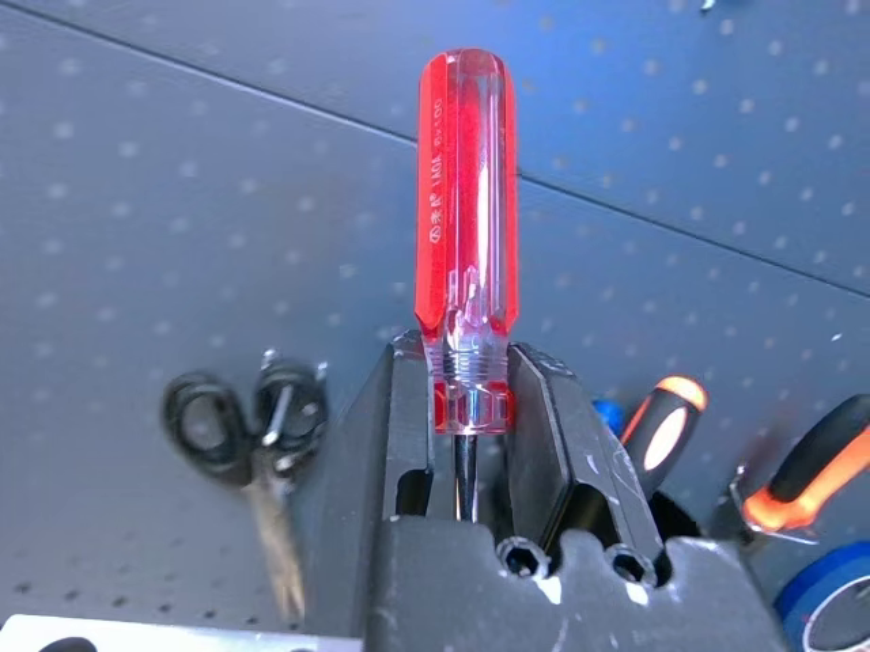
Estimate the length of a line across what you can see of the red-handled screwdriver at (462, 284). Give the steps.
True size ≈ 2.2 cm
Opposite edges: (416, 284), (517, 284)
Apparent size = 517 - 416 = 101 px
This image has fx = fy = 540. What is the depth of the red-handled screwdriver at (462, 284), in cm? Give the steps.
Depth = focal length · true size / apparent size = 540 · 2.2 / 101 = 11.8 cm
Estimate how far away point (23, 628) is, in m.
0.300
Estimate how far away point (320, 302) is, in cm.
24.8
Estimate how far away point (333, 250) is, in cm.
24.0
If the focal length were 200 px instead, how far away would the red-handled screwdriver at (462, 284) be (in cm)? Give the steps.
Depth = focal length · true size / apparent size = 200 · 2.2 / 101 = 4.4 cm
